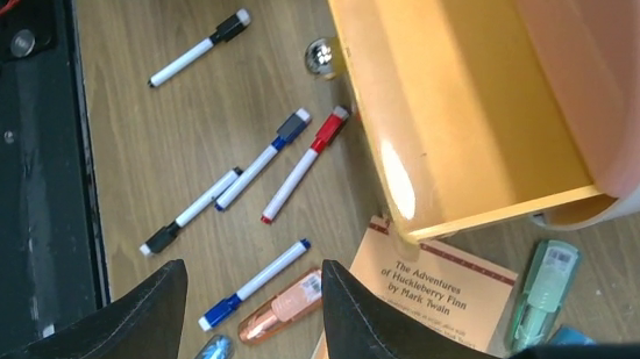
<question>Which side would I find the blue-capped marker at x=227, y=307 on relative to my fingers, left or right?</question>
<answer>Left, that's it.</answer>
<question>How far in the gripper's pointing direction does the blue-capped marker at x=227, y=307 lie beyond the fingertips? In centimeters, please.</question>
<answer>9.8 centimeters along the approach axis.</answer>
